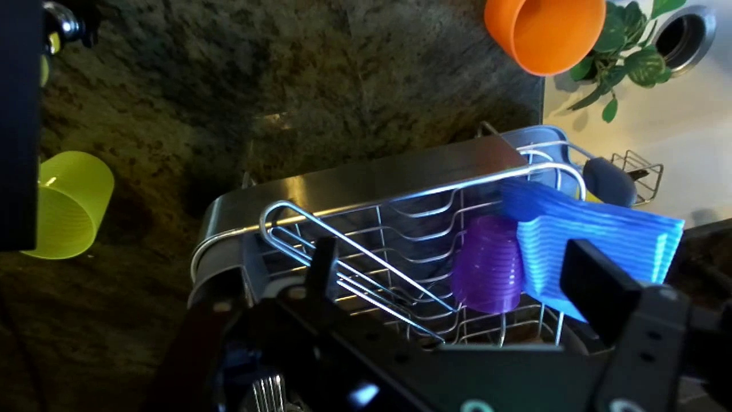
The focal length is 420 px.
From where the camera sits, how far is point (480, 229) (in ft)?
1.410

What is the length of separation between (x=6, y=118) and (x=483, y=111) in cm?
39.1

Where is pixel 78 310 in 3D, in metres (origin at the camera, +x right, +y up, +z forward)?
(-0.350, -0.124, 0.506)

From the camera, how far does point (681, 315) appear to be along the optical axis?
4.09 inches

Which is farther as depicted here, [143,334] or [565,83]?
[565,83]

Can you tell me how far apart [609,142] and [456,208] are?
44.8cm

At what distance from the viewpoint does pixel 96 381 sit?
577 mm

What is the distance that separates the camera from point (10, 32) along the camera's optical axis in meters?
0.154

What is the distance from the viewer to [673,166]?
75.8 cm

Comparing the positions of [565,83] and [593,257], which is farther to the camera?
[565,83]

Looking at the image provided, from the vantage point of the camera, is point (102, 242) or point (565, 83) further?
point (565, 83)

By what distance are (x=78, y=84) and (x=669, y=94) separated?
84.4cm

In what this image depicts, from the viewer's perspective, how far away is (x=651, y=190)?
73.3 cm

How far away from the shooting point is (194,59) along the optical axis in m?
0.374

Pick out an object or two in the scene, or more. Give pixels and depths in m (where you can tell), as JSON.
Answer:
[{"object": "purple cup", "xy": [489, 266], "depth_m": 0.423}, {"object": "dish rack", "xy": [366, 180], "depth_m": 0.367}, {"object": "silver holder", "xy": [374, 257]}, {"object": "blue cloth", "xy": [588, 240]}]

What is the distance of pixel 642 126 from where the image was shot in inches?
28.90

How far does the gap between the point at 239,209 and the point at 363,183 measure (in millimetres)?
109

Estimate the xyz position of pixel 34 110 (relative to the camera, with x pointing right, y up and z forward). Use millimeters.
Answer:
(-136, 40, 171)
